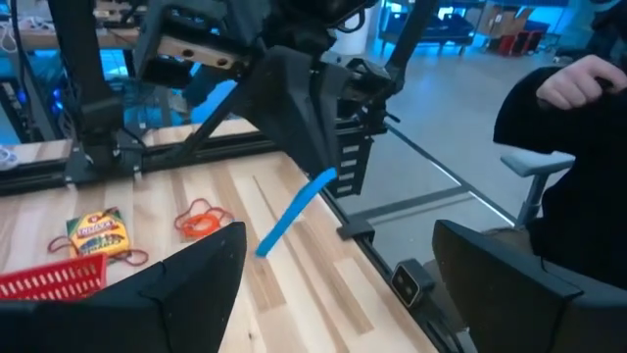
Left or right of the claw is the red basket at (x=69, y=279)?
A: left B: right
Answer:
A
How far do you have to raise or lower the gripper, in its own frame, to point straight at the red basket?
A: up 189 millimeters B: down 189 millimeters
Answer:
B
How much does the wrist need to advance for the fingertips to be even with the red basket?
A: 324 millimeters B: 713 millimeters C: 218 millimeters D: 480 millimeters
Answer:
C
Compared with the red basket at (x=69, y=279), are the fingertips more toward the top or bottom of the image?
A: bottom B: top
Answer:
B
